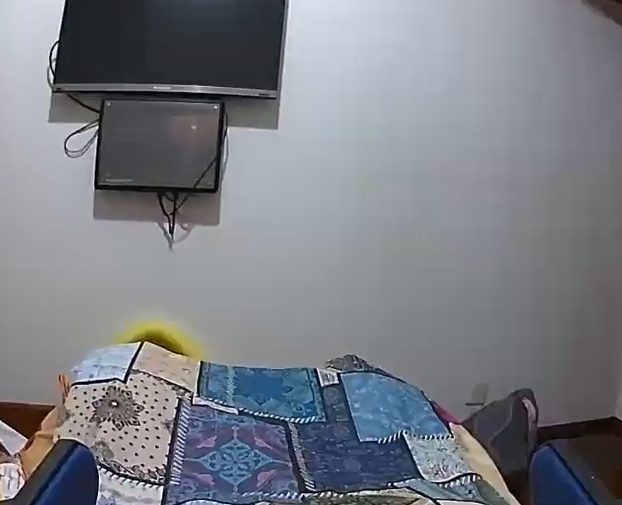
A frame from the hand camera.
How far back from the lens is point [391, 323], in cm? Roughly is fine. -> 183 cm.
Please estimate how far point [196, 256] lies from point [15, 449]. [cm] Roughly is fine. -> 88 cm.
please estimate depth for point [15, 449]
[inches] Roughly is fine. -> 37 in.
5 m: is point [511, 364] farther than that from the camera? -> No.
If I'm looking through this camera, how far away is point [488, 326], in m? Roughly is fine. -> 1.92 m.
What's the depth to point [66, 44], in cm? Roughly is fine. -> 144 cm.
